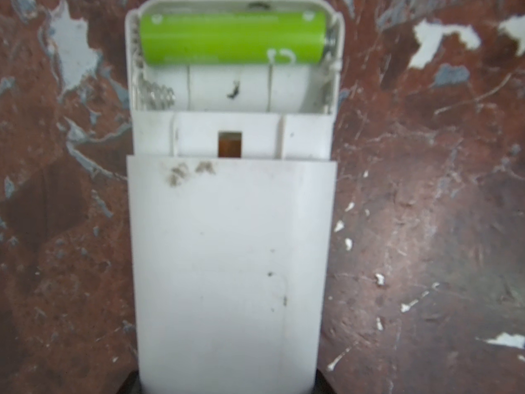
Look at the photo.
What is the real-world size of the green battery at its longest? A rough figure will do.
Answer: 46 mm
